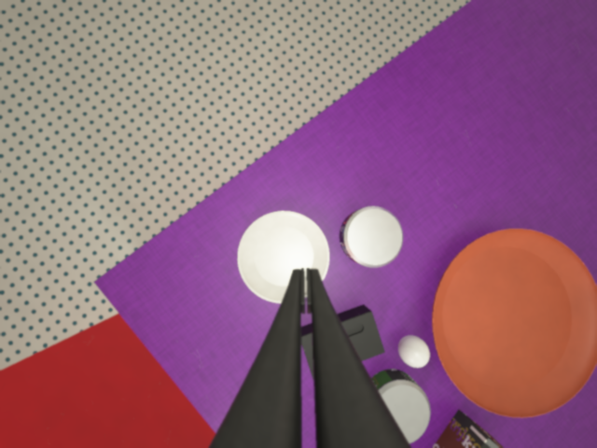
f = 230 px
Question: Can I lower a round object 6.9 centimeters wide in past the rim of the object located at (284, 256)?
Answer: yes

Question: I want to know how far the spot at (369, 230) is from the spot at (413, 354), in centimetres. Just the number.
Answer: 17.7

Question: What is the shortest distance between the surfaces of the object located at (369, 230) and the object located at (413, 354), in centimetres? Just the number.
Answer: 11.1

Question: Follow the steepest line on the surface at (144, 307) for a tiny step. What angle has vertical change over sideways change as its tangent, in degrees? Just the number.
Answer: 0

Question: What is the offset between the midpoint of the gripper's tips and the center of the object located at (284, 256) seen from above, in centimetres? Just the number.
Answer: 1.4

